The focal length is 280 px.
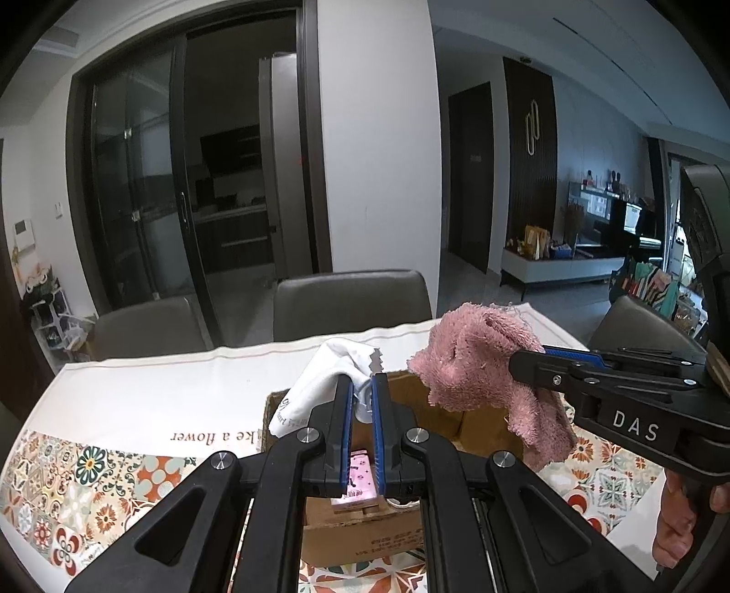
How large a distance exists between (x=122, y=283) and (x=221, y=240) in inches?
72.12

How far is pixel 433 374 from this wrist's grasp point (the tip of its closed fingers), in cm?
6.7

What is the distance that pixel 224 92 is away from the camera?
2268 mm

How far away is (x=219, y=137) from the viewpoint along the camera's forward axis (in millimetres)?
2556

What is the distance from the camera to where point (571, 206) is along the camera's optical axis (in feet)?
6.652

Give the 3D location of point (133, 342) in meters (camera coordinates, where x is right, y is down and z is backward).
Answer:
(-0.597, 0.085, -0.553)

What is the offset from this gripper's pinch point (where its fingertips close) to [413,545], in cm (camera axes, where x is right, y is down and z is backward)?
(5.1, 19.6, -7.0)

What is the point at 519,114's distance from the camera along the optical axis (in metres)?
1.752

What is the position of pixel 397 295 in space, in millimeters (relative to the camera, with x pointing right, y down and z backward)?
(84, -34, -651)

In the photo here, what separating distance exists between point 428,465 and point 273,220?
1606mm

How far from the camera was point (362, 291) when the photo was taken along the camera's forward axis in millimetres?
647

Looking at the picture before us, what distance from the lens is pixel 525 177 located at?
2065 millimetres

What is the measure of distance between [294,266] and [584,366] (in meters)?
1.559

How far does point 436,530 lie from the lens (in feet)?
0.148

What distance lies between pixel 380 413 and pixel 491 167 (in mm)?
2950

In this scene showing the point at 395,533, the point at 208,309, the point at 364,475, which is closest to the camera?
the point at 395,533

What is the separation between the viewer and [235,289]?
105.90 inches

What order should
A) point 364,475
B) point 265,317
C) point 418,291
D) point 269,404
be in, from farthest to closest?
point 265,317
point 418,291
point 364,475
point 269,404

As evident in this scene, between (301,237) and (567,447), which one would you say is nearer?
(567,447)

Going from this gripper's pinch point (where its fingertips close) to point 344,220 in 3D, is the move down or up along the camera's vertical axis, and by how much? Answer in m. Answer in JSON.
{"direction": "up", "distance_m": 0.468}

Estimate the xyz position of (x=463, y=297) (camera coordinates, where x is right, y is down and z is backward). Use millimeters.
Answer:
(897, -115, -2354)

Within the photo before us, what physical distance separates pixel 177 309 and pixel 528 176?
2.784 meters

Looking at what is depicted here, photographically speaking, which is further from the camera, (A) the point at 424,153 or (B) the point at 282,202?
(B) the point at 282,202

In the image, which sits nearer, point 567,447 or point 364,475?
point 567,447

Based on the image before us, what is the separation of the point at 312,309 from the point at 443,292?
201.8 centimetres

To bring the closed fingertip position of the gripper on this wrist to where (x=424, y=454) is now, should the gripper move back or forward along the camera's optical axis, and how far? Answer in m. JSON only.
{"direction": "back", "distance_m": 0.060}

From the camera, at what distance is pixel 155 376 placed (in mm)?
492
